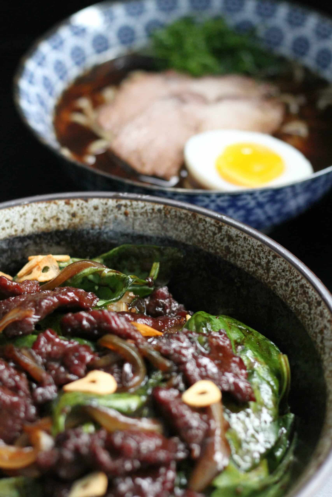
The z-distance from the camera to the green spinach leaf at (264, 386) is 22.2 cm.
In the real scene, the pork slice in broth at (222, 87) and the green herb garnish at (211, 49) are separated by 3.4 cm, point to point.
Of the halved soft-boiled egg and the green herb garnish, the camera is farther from the green herb garnish.
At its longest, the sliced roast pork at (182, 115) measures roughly 8.5 cm.
